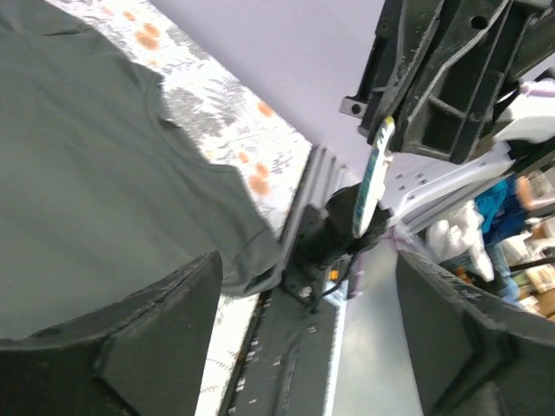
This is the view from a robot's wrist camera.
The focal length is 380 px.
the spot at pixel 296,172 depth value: 72.2 cm
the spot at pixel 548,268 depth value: 288.6 cm
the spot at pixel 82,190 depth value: 42.9 cm
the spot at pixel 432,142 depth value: 19.2 cm
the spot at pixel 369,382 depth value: 53.1 cm
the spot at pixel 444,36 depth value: 16.0 cm
